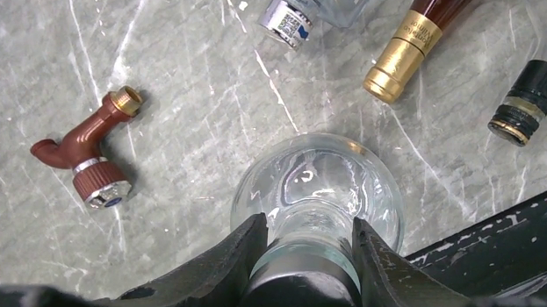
Teleop here, how wide is the gold cap at (x=416, y=37) so I can set the jaws? Use cm.
=> 3 cm
So which is further, the brown tap or the gold cap at (x=416, y=37)?
=> The brown tap
Need the gold cap at (x=416, y=37)'s length. Use cm.
=> 6 cm
